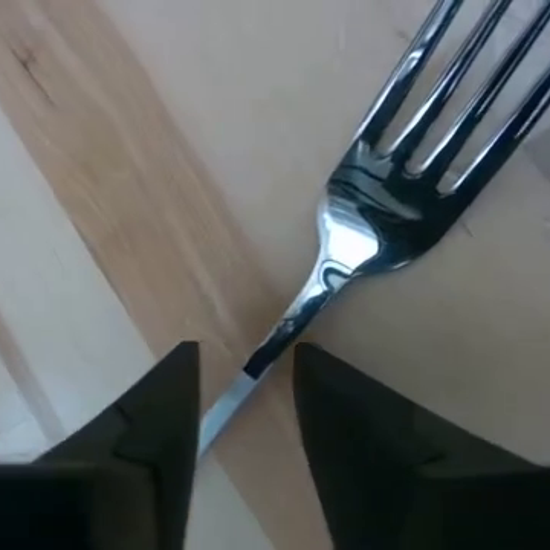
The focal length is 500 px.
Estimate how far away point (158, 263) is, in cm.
10.3
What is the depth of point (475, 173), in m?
0.082
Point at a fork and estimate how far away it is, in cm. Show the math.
Pixel: (388, 214)
Edges: (334, 170), (433, 243)
Size in the image = sqrt((433 - 334)^2 + (243 - 170)^2) = 123 px
Real size ≈ 2.1 cm
Depth = focal length * real size / size in the image = 500 * 2.1 / 123 = 8.5 cm
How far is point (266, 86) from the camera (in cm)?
9.2
